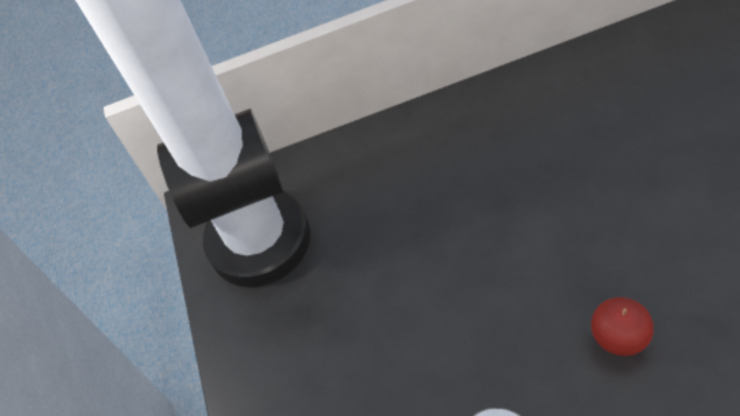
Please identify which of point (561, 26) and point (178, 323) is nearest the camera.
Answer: Point (561, 26)
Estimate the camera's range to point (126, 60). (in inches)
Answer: 27.4 in
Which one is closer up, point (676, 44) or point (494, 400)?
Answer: Point (494, 400)
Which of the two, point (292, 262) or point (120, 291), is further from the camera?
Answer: Point (120, 291)
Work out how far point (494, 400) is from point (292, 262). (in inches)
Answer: 11.9 in
